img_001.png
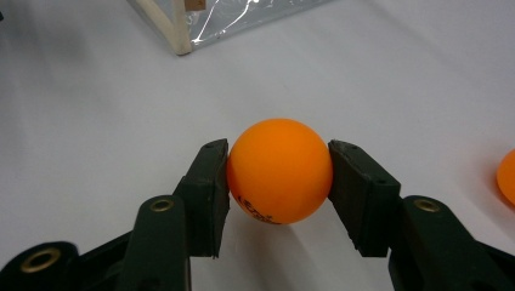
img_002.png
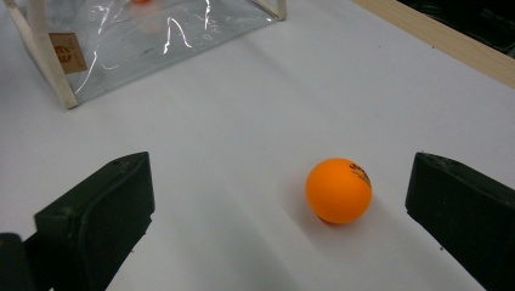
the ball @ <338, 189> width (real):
38 millimetres
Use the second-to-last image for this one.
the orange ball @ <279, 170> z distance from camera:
73 millimetres
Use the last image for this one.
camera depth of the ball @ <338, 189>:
149 millimetres
